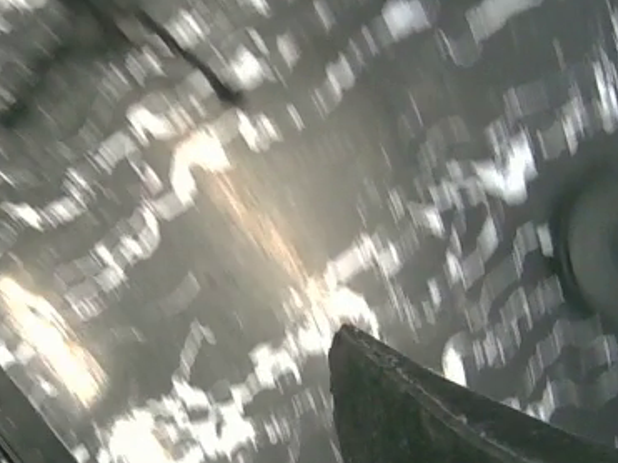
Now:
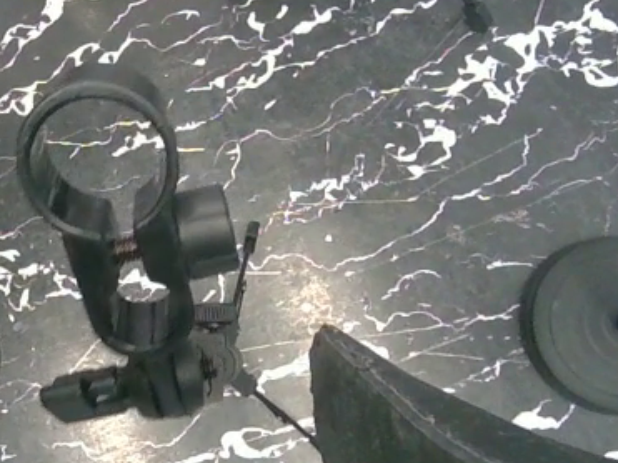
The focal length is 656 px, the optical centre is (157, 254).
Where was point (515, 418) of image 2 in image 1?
[389, 13]
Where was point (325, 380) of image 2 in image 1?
on the gripper
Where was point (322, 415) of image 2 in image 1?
on the gripper
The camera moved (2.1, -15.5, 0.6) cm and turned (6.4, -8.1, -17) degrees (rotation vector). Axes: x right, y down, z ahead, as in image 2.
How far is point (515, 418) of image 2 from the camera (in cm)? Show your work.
Same point in image 1: (389, 13)
Lens distortion: small
With the camera's turn undone = (389, 13) rotated by (-6.4, 8.1, 17) degrees = (543, 173)
Disparity in y = 173 - 418 = -245 px
Pixels from centre = 173 - 254 = -81 px
Depth = (focal length * move down - pixels from centre * move ahead) / disparity = (656 * (-15.5) - (-81) * 0.6) / (-245) = (-10168 - (-48.6)) / (-245) = -10119.4 / (-245) = 41.3 cm
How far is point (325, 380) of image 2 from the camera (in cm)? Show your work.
Same point in image 1: it moves with the camera, so can't triangulate
Depth ≈ 13.4 cm
